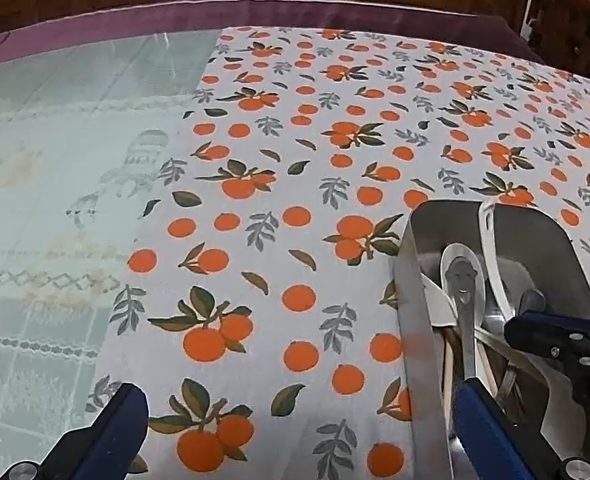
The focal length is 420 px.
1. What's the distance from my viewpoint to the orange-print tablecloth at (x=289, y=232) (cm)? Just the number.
31.2
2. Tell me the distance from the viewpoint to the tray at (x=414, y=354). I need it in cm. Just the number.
22.6
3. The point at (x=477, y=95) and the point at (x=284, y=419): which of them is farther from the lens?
point at (x=477, y=95)
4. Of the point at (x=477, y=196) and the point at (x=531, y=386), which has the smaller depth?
point at (x=531, y=386)
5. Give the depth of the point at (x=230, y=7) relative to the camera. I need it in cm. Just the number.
98.7
